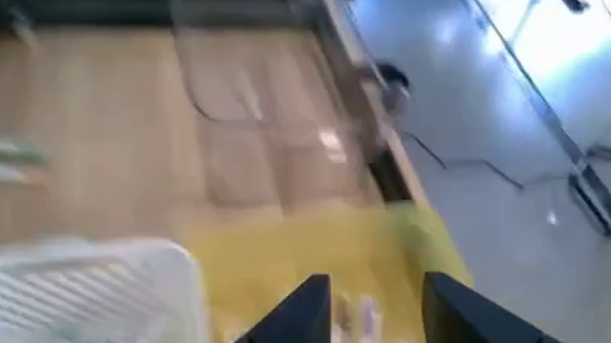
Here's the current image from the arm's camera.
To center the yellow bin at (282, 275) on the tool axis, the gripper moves 54 millimeters to the left and 132 millimeters down.
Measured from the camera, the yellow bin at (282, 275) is 387 millimeters away.
